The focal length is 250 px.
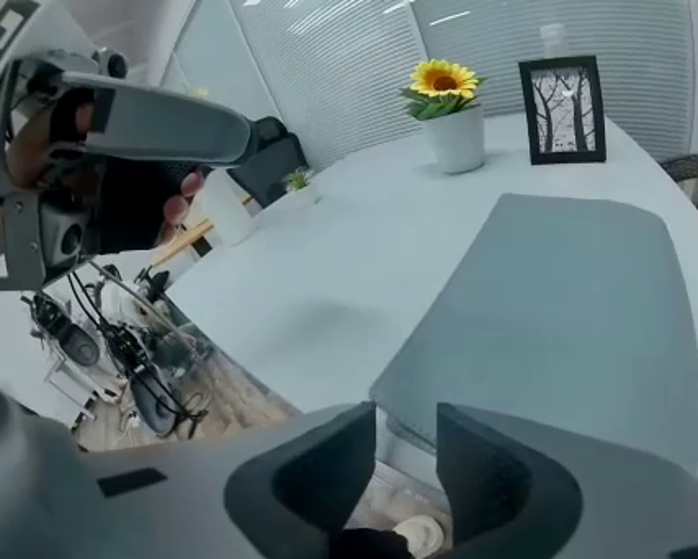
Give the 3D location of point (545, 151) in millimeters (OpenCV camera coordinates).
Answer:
(272, -192, 259)

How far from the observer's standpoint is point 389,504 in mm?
648

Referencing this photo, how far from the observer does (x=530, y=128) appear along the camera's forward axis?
260 millimetres

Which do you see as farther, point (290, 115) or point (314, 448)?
point (290, 115)

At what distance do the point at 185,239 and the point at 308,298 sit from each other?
148.6 cm

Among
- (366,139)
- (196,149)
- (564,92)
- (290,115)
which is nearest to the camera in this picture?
(196,149)

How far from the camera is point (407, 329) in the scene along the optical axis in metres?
0.174

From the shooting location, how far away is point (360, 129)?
4.180ft

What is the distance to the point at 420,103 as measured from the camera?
0.305 m

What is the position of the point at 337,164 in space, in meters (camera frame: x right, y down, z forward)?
(-0.058, -0.466, 0.965)

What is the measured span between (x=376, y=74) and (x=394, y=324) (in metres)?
1.313

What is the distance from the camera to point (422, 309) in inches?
7.13

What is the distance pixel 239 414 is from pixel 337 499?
137.7 centimetres

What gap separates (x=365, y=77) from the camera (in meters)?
1.044

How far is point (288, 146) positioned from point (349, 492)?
177.5 cm

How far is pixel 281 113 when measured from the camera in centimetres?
153.2

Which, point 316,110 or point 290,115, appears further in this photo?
point 290,115

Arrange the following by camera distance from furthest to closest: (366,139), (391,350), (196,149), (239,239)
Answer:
1. (366,139)
2. (239,239)
3. (391,350)
4. (196,149)

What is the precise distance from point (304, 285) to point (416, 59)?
116.0 cm

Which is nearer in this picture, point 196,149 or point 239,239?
point 196,149

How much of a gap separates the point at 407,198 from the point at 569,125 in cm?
26.7

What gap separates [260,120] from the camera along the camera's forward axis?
4.552 feet

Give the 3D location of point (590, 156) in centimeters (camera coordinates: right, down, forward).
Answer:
(32.2, -17.8, 21.6)
